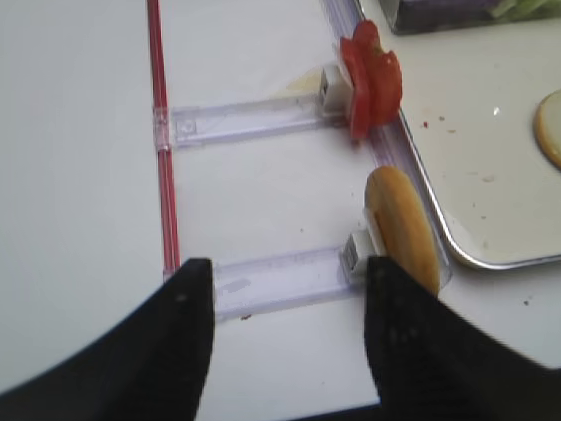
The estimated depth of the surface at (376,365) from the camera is 0.110 meters.
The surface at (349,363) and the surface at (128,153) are 0.223 meters apart.
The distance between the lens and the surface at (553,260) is 0.320 meters.
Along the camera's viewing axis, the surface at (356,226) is 0.354 meters out.
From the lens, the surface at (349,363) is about 0.312 meters away.
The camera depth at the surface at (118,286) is 0.332 meters.
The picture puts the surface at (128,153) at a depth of 0.379 meters.
